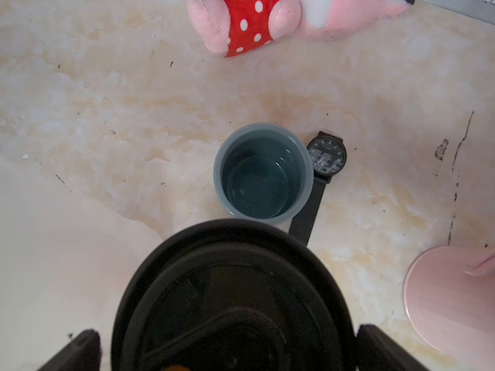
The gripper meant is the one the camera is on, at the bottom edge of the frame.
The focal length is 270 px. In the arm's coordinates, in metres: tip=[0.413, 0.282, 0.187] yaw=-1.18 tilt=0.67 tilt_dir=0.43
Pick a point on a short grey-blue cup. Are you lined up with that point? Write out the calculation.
Short grey-blue cup: at (262, 173)
Spot straight below the gripper: (233, 294)
Gap right in the picture ≈ 0.029 m
Gap up in the picture ≈ 0.110 m
Picture right, in the arm's axes = (cos(yaw), sin(yaw)) = (cos(-1.18), sin(-1.18)) = (0.381, -0.925)
Picture up, in the arm's axes = (-sin(yaw), cos(yaw)) = (0.925, 0.381)
Move = gap right * picture right + gap up * picture up = 0.029 * (0.381, -0.925) + 0.110 * (0.925, 0.381) = (0.113, 0.015) m
Target = tip + move = (0.413, 0.282) + (0.113, 0.015) = (0.526, 0.297) m
Length of the move = sqrt(0.113^2 + 0.015^2) = 0.114 m
Lined up (within 0.02 m)? 0.114 >= 0.02, so no
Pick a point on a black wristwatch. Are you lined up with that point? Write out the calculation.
Black wristwatch: at (327, 159)
Spot straight below the gripper: (233, 294)
Gap right in the picture ≈ 0.095 m
Gap up in the picture ≈ 0.124 m
Picture right, in the arm's axes = (cos(yaw), sin(yaw)) = (cos(-1.18), sin(-1.18)) = (0.381, -0.925)
Picture up, in the arm's axes = (-sin(yaw), cos(yaw)) = (0.925, 0.381)
Move = gap right * picture right + gap up * picture up = 0.095 * (0.381, -0.925) + 0.124 * (0.925, 0.381) = (0.151, -0.041) m
Target = tip + move = (0.413, 0.282) + (0.151, -0.041) = (0.564, 0.241) m
Length of the move = sqrt(0.151^2 + (-0.041)^2) = 0.156 m
Lined up (within 0.02 m)? 0.156 >= 0.02, so no
